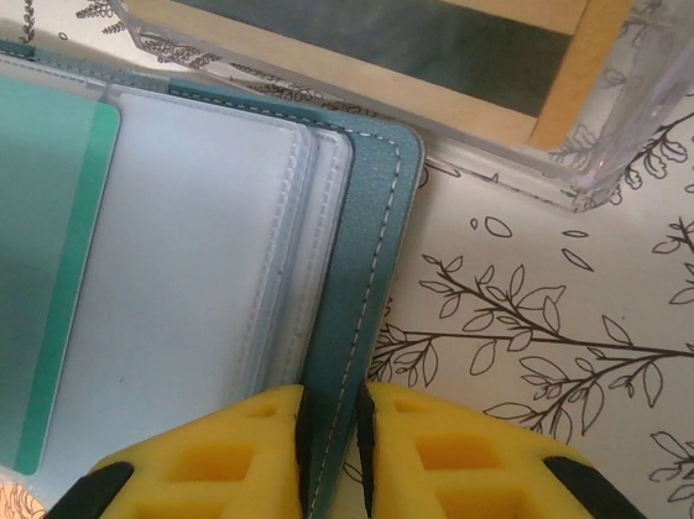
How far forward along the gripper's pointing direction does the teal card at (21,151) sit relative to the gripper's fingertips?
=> 3.3 centimeters
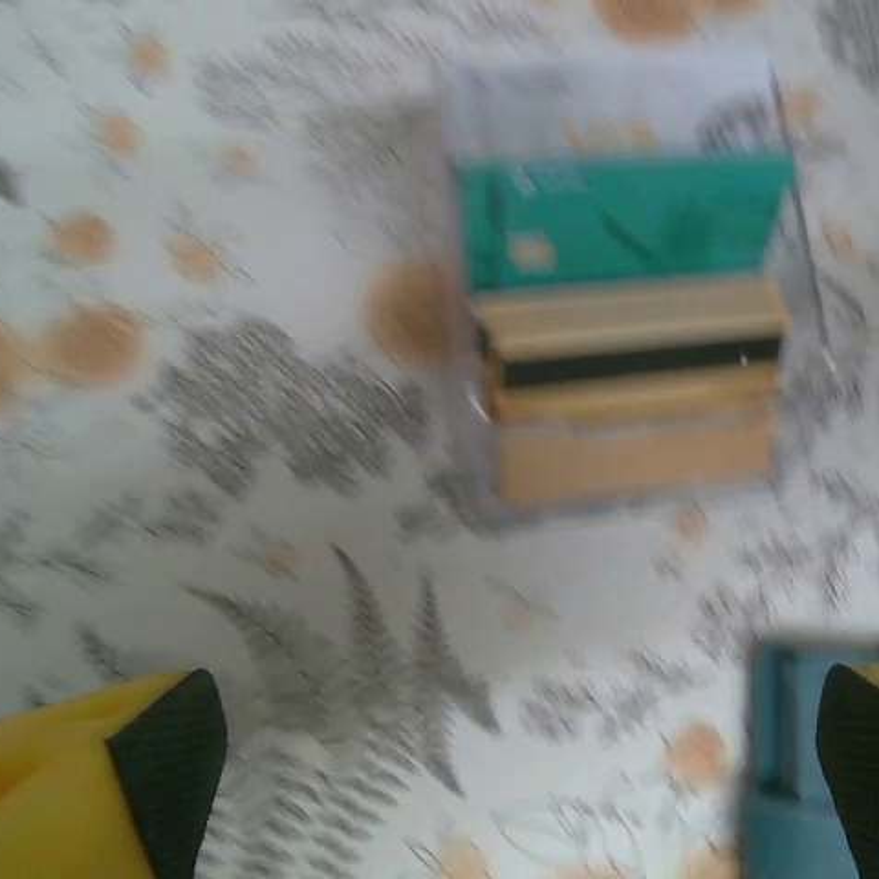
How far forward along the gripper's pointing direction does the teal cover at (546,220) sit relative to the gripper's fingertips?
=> 13.3 centimeters
